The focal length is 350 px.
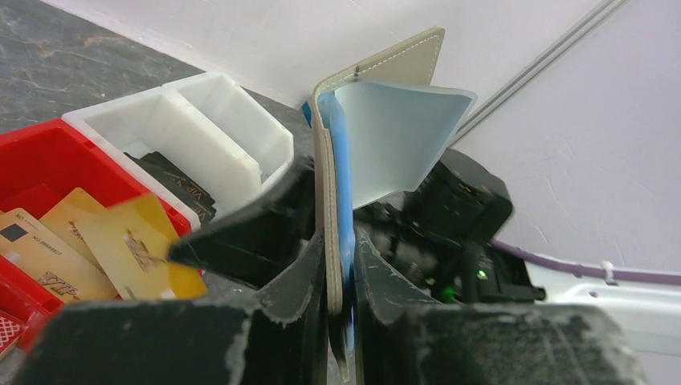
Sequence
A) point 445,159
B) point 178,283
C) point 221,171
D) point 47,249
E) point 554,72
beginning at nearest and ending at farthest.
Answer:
point 445,159
point 178,283
point 47,249
point 221,171
point 554,72

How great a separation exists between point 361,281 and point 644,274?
0.289m

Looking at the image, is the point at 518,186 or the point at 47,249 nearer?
the point at 47,249

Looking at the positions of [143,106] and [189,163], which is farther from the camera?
[189,163]

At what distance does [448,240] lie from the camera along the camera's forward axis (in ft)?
0.833

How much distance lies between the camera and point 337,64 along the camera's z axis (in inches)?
28.30

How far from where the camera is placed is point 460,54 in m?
0.789

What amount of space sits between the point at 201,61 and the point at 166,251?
1.577 feet

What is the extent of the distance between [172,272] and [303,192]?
0.376 feet

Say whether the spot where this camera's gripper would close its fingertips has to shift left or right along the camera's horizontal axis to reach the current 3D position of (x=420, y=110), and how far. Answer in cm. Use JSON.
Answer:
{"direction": "right", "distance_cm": 3.4}

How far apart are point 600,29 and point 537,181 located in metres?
0.373

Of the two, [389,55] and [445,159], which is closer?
[389,55]

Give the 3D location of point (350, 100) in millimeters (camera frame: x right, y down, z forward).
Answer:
(2, -37, 139)

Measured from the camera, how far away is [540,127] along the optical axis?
85.3 centimetres

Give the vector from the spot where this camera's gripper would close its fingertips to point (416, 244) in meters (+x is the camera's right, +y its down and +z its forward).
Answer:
(0.056, 0.021, 0.118)

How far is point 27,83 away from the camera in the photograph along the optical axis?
1.232 ft

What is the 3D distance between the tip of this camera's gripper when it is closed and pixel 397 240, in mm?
124

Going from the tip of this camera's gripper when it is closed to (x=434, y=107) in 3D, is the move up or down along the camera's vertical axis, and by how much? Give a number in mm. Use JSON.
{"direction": "up", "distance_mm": 56}

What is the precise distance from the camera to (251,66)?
26.13 inches

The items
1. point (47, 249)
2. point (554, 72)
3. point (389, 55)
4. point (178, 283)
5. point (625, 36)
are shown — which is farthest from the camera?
point (554, 72)

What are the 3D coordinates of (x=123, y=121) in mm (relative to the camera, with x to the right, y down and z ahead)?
(-235, -76, 363)

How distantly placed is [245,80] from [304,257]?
64.8cm

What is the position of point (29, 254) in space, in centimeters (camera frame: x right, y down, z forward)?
(-25.1, 4.9, 27.2)

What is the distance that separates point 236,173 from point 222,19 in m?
0.326

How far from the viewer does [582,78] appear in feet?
2.626

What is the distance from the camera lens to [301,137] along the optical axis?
27.03 inches

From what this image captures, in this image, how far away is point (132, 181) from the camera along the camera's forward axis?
11.75 inches
